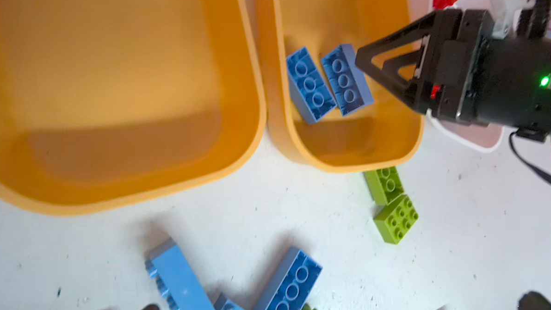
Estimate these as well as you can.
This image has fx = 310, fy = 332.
Suppose the blue brick @ x=178, y=284 and the lime green lego @ x=397, y=217 swapped positions. From the camera's view, which side of the lime green lego @ x=397, y=217 would the blue brick @ x=178, y=284 sit on, left or right? Return JSON. Answer: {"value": "right"}
Moving straight at a fixed speed, which of the blue brick @ x=178, y=284 or the lime green lego @ x=397, y=217 would take the camera fewer seconds to touch? Return JSON. Answer: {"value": "the blue brick"}
Treating the picture as a map oriented with south at the top, which is further south: the lime green lego @ x=397, y=217 or the blue brick @ x=178, y=284? Return JSON. Answer: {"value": "the lime green lego"}
Sharing only one half of the picture, left or right, which half would mostly leave out the lime green lego @ x=397, y=217? Return JSON. Answer: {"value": "left"}
Which way, right or left, should the robot turn its wrist to bring the blue brick @ x=178, y=284 to the middle of the picture? Return JSON. Answer: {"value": "left"}
Treating the picture as a map oriented with north at the top, which is further south: the blue lego @ x=311, y=96 or the lime green lego @ x=397, y=217? Return JSON. Answer: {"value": "the lime green lego"}
